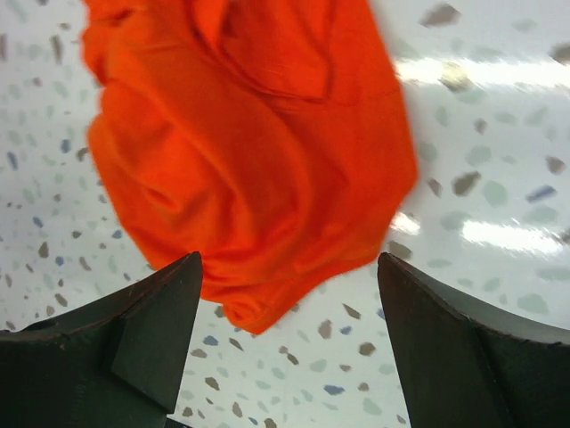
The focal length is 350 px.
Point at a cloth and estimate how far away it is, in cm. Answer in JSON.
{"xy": [250, 142], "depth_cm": 23.8}
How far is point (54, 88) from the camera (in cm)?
33.8
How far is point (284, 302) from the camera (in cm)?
30.0
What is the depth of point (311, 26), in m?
0.24
